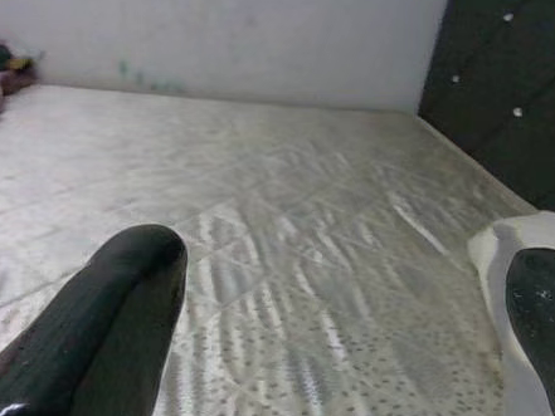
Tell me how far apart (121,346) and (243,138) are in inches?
41.74

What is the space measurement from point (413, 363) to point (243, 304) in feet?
0.727

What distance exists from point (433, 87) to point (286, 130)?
455 mm

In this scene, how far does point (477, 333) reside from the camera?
66.3cm

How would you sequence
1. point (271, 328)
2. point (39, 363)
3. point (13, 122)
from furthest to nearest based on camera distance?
point (13, 122) > point (271, 328) > point (39, 363)

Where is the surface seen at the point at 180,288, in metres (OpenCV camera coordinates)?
(-0.019, 0.016, 0.103)

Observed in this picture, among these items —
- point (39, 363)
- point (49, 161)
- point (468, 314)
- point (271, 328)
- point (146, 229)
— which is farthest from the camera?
point (49, 161)

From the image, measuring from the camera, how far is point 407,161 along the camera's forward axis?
3.772 ft

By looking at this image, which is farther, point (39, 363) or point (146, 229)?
point (146, 229)

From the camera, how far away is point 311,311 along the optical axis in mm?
656

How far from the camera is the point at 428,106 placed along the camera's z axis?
4.558 ft

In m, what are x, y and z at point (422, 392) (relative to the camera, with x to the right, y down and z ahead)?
(0.163, 0.209, 0.558)

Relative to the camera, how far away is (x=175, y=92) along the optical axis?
51.60 inches

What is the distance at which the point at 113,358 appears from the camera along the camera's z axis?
7.0 centimetres

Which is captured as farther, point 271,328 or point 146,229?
point 271,328

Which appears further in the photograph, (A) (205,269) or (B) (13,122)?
(B) (13,122)

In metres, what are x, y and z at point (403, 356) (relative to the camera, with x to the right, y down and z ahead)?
(0.153, 0.181, 0.606)

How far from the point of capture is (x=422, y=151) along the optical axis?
1.217 metres

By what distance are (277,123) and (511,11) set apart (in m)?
0.575

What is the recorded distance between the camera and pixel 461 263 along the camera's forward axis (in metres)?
0.813

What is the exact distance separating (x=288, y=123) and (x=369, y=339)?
2.382 feet

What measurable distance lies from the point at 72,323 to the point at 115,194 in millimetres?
808

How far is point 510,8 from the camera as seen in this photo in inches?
43.38
